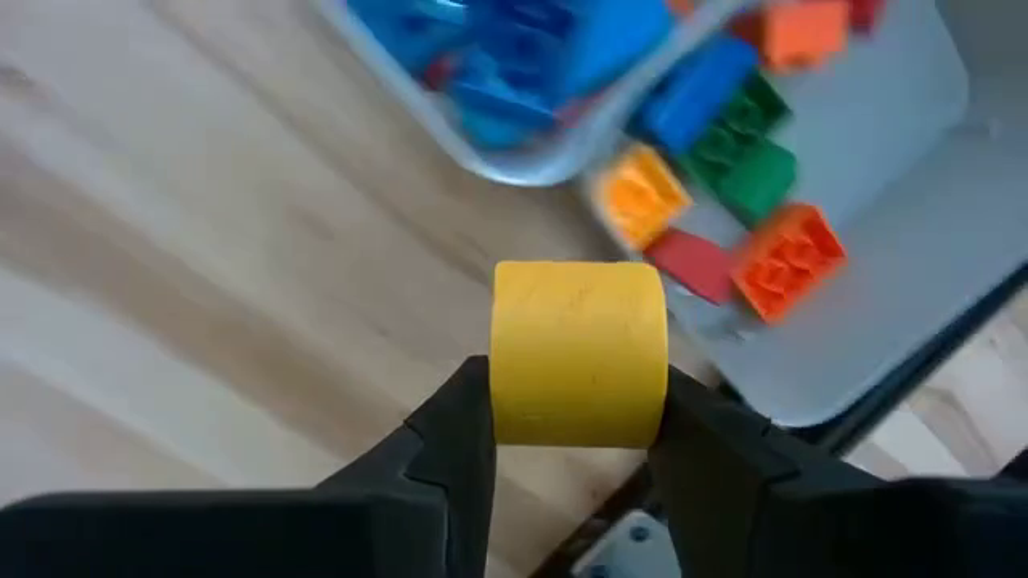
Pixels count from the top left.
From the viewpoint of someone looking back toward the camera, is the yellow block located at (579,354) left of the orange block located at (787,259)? no
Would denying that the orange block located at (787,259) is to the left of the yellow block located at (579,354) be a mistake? no
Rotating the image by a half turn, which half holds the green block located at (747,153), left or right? left
